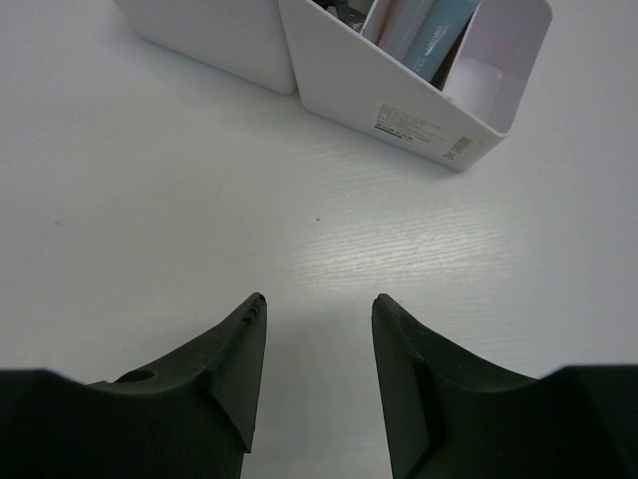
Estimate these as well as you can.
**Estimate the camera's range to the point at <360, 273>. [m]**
Maybe 0.289 meters.

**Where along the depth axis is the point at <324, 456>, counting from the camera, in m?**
That's 0.272 meters.

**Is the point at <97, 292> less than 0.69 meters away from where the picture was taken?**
Yes

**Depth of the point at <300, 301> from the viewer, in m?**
Maybe 0.287 meters.

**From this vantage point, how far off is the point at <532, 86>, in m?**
0.306 meters, roughly.

